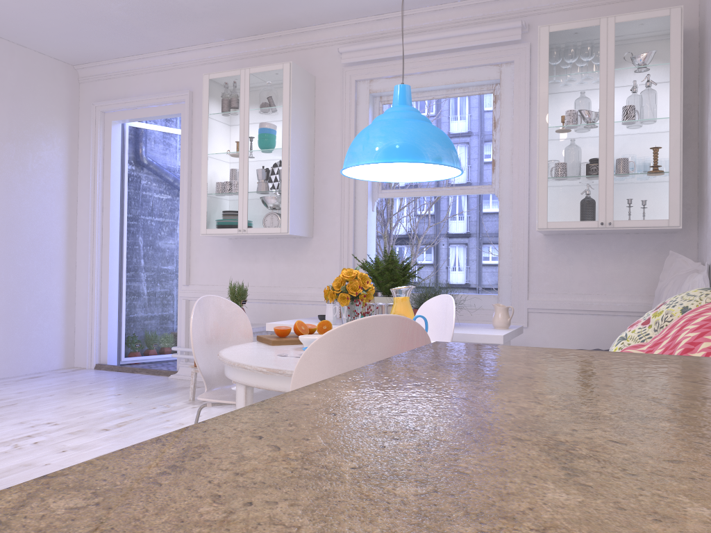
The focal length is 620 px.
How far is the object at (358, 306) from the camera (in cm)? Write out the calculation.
Edge pixels: (340, 305), (375, 305)
Physical span ≈ 25.5 cm
Span in pixels = 375 - 340 = 35 px
Distance from the camera = focal length · physical span / span in pixels = 620 · 25.5 / 35 = 451.7 cm
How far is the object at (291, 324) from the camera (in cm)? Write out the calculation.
Edge pixels: (266, 325), (317, 325)
Physical span ≈ 23.4 cm
Span in pixels = 317 - 266 = 51 px
Distance from the camera = focal length · physical span / span in pixels = 620 · 23.4 / 51 = 284.5 cm
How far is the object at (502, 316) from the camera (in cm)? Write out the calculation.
Edge pixels: (500, 304), (500, 329)
Physical span ≈ 15.6 cm
Span in pixels = 329 - 304 = 25 px
Distance from the camera = focal length · physical span / span in pixels = 620 · 15.6 / 25 = 386.9 cm
